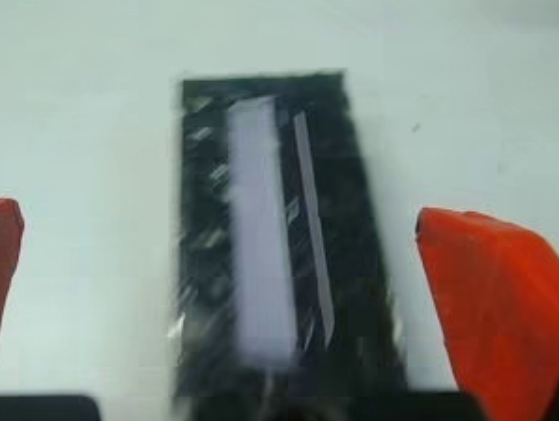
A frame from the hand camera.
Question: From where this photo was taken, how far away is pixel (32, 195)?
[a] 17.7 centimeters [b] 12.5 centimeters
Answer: [a]

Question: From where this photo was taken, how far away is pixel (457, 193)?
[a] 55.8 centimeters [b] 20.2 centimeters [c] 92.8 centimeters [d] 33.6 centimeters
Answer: [b]

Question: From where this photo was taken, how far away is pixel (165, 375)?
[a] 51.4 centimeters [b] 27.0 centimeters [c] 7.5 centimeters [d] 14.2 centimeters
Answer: [d]

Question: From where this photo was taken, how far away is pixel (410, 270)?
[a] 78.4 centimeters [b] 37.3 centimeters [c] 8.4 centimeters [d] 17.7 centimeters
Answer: [d]

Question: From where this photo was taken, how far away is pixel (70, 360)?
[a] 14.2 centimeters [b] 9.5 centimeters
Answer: [a]

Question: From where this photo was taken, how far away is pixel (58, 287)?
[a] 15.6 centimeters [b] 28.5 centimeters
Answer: [a]

